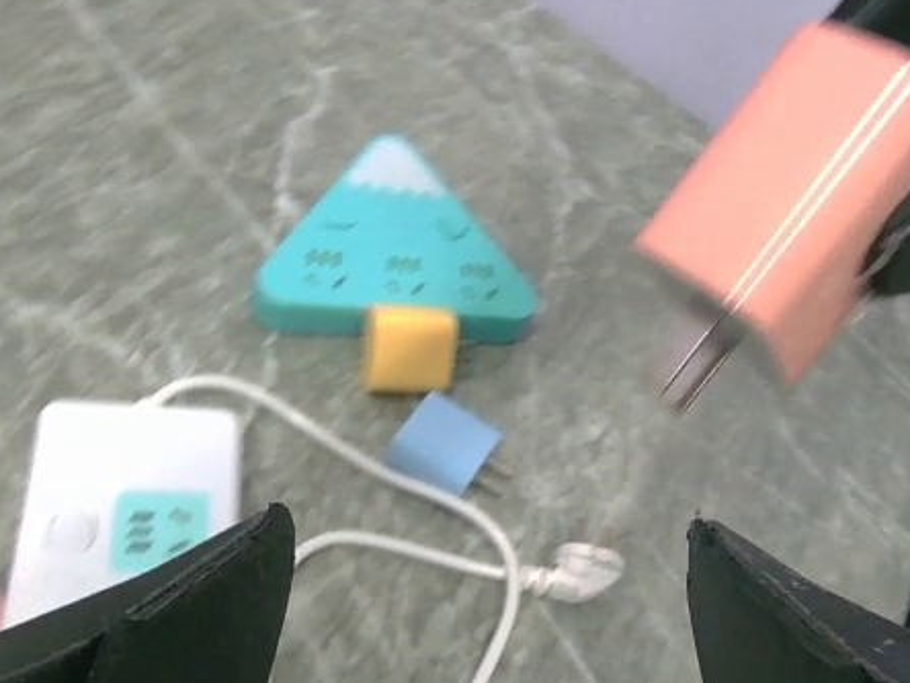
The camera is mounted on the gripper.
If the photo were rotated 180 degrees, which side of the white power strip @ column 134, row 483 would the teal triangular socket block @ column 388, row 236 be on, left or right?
left

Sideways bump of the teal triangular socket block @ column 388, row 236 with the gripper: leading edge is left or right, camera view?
left

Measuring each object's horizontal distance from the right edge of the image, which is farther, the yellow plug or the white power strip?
the white power strip

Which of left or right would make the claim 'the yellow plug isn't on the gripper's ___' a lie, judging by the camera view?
left

